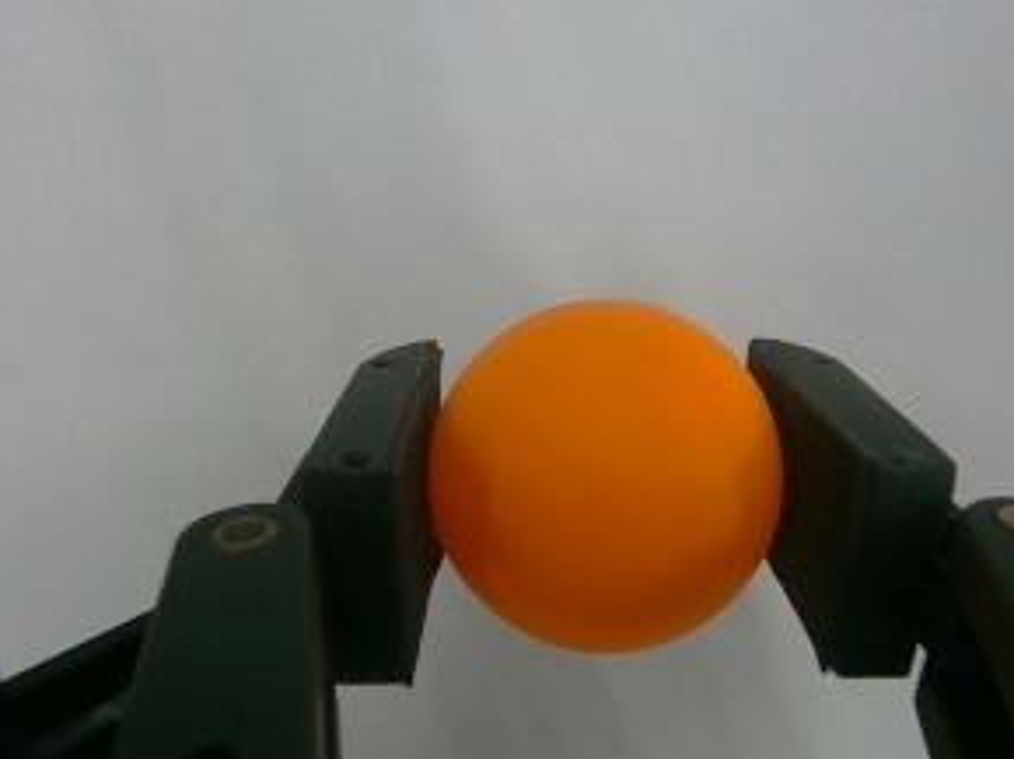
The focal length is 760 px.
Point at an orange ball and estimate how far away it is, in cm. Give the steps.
Pixel: (606, 466)
Endpoints: (606, 302), (606, 648)
Apparent size = 648 − 302 = 346 px
Real size ≈ 4.2 cm
Depth = focal length × real size / apparent size = 760 × 4.2 / 346 = 9.2 cm
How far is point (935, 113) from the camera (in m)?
0.141
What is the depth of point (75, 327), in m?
0.158
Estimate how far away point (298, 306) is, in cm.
15.3
